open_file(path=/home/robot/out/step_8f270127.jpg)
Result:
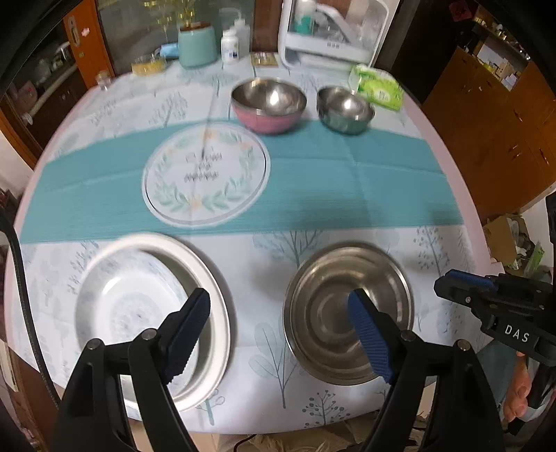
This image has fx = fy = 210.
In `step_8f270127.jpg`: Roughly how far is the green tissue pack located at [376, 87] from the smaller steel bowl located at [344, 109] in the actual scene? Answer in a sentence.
My estimate is 173 mm.

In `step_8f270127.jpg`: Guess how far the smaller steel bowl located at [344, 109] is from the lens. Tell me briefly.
Looks like 341 mm.

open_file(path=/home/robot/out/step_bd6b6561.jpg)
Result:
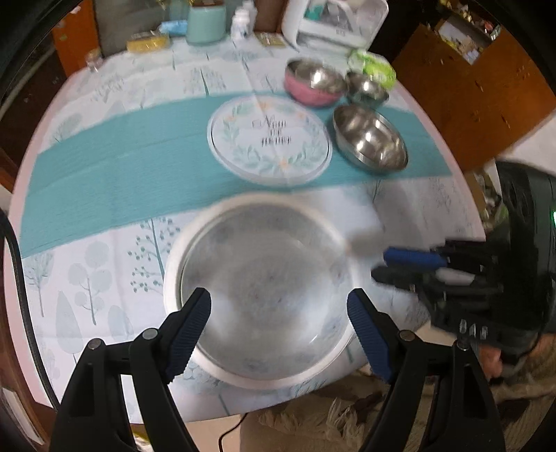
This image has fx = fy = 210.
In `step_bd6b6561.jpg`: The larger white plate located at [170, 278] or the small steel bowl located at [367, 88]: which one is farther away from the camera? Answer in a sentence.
The small steel bowl sits farther back.

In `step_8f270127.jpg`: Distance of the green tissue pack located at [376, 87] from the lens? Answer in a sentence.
It's roughly 383 mm from the lens.

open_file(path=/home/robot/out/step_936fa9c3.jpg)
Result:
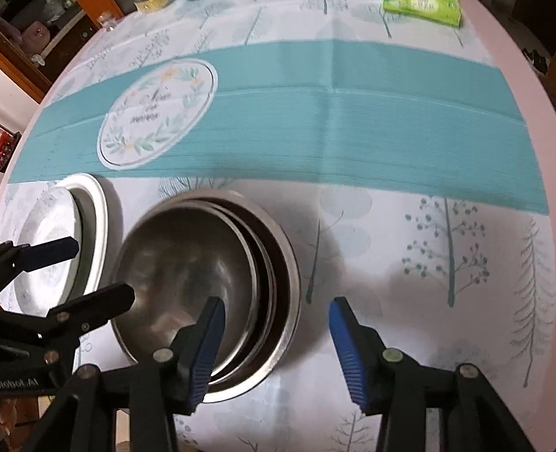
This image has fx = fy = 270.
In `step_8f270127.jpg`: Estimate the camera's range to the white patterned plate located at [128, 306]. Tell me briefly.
200 mm from the camera.

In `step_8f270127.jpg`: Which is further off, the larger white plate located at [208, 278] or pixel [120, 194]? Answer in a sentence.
It would be pixel [120, 194].

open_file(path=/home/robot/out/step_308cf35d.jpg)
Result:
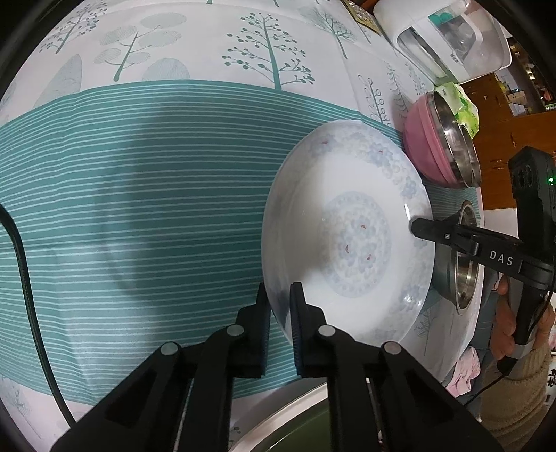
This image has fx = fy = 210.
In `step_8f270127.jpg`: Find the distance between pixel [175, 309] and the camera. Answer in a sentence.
The depth is 207 mm.

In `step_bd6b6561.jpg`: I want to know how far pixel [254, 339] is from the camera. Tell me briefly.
Depth: 230 mm.

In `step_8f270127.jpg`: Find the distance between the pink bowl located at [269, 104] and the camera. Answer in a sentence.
It's about 319 mm away.

